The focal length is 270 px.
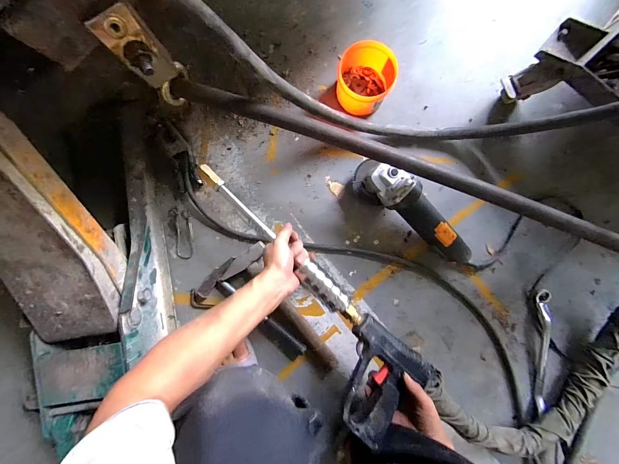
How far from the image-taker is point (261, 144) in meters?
0.584

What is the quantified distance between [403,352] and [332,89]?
54.1 centimetres

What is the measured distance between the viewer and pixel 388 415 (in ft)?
1.405

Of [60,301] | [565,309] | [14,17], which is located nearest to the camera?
[14,17]

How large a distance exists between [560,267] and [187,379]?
2.336 feet

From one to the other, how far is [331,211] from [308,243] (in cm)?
8.6

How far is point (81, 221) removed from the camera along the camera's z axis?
40.9 cm

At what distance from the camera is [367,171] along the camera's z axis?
0.548 m

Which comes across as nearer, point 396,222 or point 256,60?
point 256,60

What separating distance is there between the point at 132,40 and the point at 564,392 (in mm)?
891

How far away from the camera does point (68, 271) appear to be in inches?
15.87

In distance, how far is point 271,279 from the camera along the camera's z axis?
405mm

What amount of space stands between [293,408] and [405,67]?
25.56 inches

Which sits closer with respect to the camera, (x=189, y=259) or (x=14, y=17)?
(x=14, y=17)

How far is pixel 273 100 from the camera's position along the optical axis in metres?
0.585

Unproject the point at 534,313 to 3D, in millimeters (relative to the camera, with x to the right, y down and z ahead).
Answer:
(473, 172, 565)

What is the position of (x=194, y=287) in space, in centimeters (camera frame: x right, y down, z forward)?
(-24.6, 11.9, 57.6)

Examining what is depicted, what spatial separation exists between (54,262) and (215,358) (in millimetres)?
288

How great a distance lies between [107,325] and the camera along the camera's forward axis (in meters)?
0.438

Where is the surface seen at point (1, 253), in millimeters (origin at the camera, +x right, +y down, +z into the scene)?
(-432, 30, 376)

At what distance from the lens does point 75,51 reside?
305 mm

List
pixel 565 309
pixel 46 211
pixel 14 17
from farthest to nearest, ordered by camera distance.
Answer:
1. pixel 565 309
2. pixel 46 211
3. pixel 14 17

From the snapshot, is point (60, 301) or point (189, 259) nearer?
point (60, 301)
